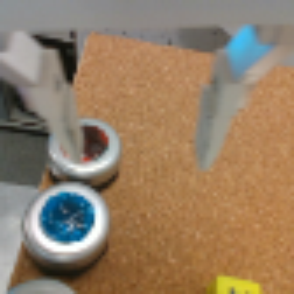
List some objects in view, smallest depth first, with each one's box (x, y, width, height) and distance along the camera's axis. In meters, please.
silver round tin: [21, 182, 87, 91]; 0.280 m
silver round tin: [49, 119, 73, 67]; 0.319 m

